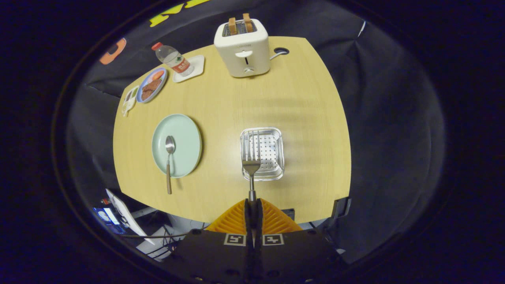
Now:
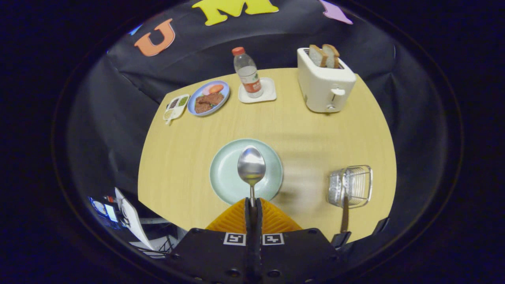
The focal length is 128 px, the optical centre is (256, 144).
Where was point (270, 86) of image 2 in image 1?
[200, 62]
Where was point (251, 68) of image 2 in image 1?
[173, 54]
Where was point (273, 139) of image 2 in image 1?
[196, 110]
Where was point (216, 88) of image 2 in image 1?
[157, 75]
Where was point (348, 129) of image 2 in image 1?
[277, 90]
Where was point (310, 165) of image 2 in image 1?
[229, 130]
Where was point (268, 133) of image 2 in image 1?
[192, 106]
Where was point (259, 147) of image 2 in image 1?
[182, 120]
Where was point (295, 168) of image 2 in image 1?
[215, 135]
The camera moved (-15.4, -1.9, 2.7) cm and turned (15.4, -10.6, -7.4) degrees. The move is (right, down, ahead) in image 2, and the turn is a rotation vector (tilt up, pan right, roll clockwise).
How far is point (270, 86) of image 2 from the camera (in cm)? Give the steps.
Same point in image 1: (200, 62)
Lens distortion: too large to triangulate
Depth by eye ≈ 45.0 cm
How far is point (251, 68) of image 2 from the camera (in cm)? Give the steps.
Same point in image 1: (173, 54)
Lens distortion: too large to triangulate
Depth by eye ≈ 30.8 cm
